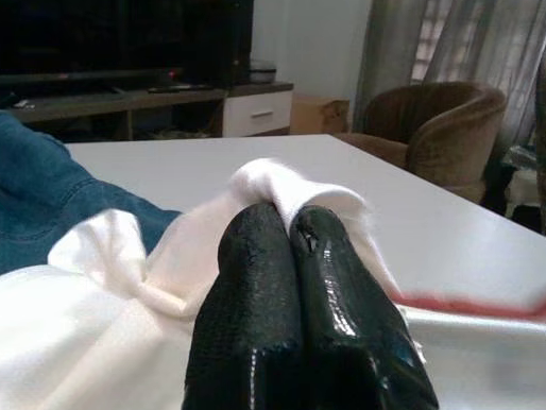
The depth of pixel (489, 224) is 465 mm.
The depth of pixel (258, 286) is 65 mm.
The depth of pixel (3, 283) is 154 mm.
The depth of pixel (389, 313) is 65 mm.
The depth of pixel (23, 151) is 364 mm.
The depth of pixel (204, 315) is 65 mm.
